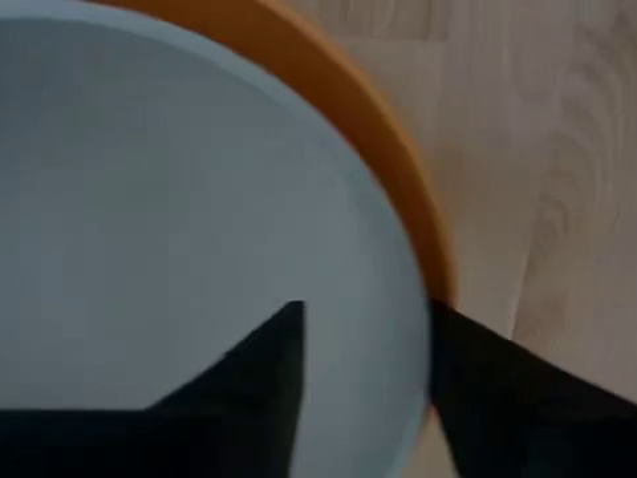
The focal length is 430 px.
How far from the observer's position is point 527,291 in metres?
0.164

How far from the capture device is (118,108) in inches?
4.50

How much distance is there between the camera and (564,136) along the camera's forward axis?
14.8 cm

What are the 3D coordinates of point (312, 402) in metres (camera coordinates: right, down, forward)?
(-0.002, 0.050, 0.131)

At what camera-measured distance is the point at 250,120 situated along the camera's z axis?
0.370 ft

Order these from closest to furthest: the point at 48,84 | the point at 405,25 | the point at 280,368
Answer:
the point at 280,368, the point at 48,84, the point at 405,25

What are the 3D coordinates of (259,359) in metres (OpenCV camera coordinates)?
(-0.010, 0.020, 0.072)

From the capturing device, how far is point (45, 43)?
101 mm

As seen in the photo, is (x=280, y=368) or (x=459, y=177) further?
(x=459, y=177)

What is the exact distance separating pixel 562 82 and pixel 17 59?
0.523 ft

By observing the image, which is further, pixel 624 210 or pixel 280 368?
pixel 624 210

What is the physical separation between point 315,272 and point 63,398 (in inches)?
3.74

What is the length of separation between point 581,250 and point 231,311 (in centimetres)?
13.0

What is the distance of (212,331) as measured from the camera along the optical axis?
5.64 inches

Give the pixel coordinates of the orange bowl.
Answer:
(404, 173)

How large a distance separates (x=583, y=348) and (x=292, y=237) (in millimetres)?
131

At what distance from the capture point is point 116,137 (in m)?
0.120

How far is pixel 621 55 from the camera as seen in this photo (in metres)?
0.140
